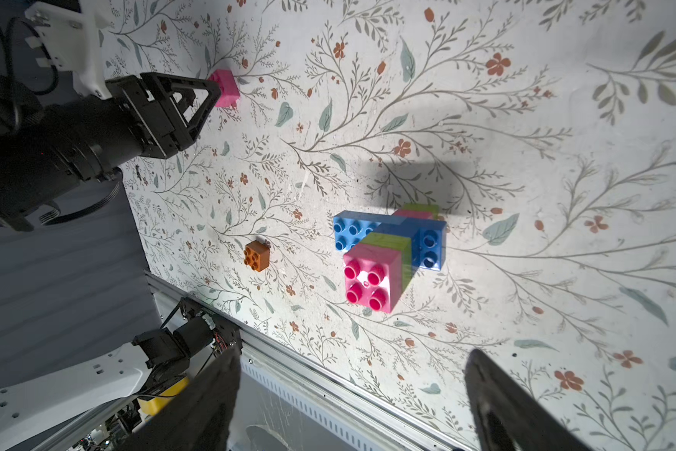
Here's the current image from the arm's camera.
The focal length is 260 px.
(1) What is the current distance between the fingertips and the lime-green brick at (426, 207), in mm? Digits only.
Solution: 174
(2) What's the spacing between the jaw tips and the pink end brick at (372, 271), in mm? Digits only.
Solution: 57
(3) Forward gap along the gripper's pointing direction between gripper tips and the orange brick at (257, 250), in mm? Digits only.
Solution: 256
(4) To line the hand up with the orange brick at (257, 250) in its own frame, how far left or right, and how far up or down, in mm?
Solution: 147 left, 124 down
